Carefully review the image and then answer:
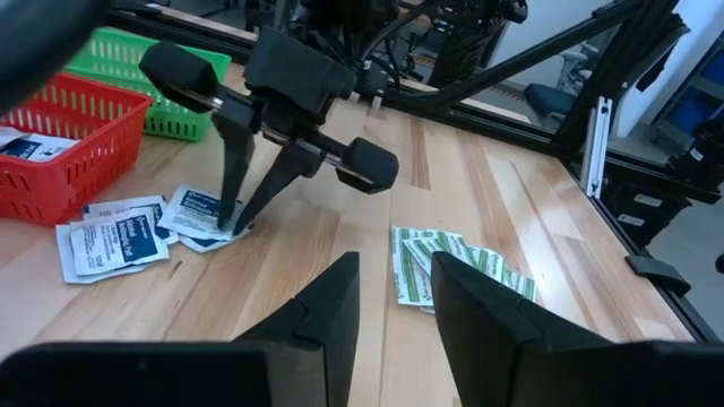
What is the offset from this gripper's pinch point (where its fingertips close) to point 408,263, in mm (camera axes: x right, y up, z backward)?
(25, -25, -177)

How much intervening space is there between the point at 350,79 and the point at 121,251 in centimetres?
17.9

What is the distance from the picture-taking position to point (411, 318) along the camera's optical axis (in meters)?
0.248

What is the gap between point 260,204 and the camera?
0.264m

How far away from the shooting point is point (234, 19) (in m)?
3.382

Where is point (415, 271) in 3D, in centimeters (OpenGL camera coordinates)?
(3.9, -5.0, -28.1)

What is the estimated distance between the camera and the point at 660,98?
3.372m

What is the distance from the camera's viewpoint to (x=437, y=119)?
1.877ft

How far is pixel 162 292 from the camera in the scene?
0.214 meters

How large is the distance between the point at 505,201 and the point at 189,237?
0.330m

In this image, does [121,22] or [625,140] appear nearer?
[121,22]

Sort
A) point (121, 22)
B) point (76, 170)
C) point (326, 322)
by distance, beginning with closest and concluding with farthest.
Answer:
point (326, 322) < point (76, 170) < point (121, 22)

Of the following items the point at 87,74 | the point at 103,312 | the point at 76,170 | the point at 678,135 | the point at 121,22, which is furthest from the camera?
the point at 678,135

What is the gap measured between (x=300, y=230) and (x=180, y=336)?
4.63 inches

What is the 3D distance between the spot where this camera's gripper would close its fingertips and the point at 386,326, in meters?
0.140

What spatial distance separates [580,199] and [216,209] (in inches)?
17.55

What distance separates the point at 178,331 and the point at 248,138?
5.13 inches

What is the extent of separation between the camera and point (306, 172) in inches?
10.51

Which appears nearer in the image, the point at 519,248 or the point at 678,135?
the point at 519,248

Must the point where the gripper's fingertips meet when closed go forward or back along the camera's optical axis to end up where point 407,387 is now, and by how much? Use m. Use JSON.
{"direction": "forward", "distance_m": 0.097}

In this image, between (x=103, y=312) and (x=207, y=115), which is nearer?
(x=103, y=312)

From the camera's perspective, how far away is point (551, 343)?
5.7 centimetres

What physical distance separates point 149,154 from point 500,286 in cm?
32.7

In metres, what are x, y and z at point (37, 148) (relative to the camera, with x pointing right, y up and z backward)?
(-0.252, 0.045, -0.280)

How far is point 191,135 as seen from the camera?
0.344 m

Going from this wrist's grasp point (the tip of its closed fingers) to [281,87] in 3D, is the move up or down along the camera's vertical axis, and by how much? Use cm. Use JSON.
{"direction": "up", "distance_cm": 9.2}

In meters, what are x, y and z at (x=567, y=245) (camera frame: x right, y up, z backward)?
(0.210, -0.040, -0.377)
